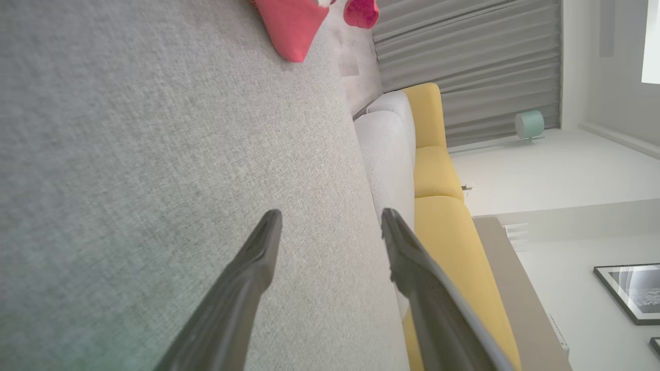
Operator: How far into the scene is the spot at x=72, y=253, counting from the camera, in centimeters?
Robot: 7.7 centimeters
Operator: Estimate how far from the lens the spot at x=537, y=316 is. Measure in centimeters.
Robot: 109.4 centimeters
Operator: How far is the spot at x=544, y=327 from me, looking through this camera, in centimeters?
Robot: 103.7 centimeters
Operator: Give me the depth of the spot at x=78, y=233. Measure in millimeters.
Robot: 79 millimeters
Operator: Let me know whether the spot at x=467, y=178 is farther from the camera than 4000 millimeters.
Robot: nope
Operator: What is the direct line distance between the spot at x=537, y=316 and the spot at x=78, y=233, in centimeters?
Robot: 152.3 centimeters
